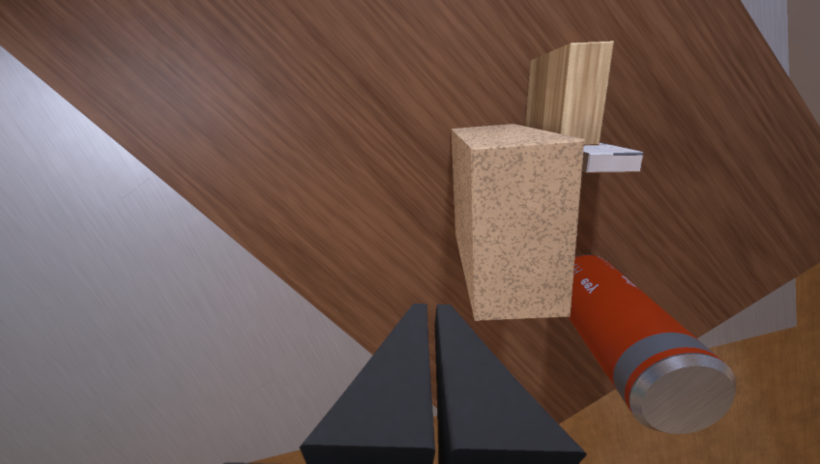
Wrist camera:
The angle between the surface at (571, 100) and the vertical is 89°.
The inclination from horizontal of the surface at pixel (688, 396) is 0°.
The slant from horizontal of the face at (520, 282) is 0°.
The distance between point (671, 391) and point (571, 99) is 16.0 centimeters.
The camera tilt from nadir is 20°.
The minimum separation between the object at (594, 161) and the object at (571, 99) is 0.8 centimeters.
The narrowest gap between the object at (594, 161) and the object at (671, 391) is 7.8 centimeters.
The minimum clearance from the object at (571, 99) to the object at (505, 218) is 0.9 centimeters.
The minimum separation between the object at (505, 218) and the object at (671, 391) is 5.3 centimeters.
